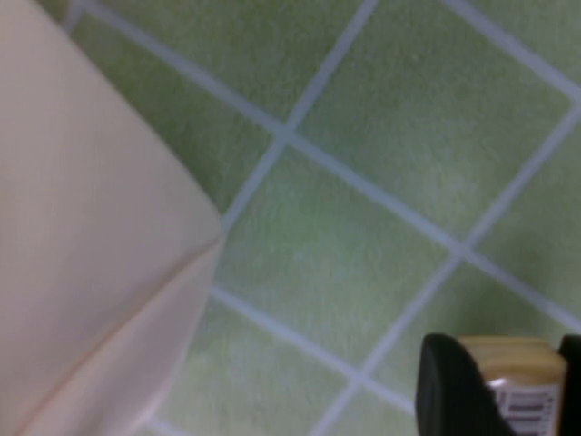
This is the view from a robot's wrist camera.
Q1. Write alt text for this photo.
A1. A blurry view of a green tiled surface with pale lines, a large whitish object on the left and a small tan and white item by dark gripper fingers at the lower right.

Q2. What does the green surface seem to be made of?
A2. Tiles with pale grout

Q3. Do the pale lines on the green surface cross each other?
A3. Yes, the pale lines cross to form a grid.

Q4. Compute the depth of the point at (477,156) in camera coordinates.
A4. The camera is 13.6cm from the point at (477,156).

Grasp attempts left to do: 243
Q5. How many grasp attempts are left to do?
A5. There are 243 grasp attempts left to do.

